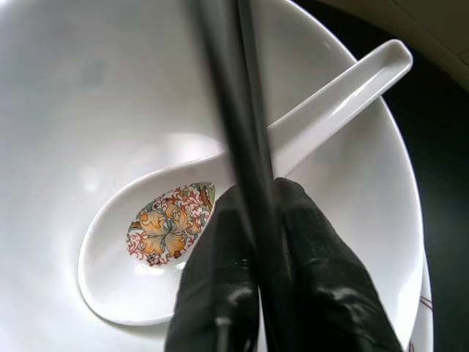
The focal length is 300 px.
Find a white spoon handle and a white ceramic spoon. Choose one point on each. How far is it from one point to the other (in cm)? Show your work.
White spoon handle: pixel (313, 121), depth ≈ 11.0 cm
White ceramic spoon: pixel (127, 291), depth ≈ 12.4 cm
Gap in the image plane ≈ 10.1 cm
Depth gap = 12.4 − 11.0 = 1.4 cm
Distance = √(gap in the image plane² + depth gap²) = √(10.1² + 1.4²) = 10.2 cm
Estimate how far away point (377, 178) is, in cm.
12.1
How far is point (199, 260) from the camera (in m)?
0.062
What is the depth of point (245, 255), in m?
0.061
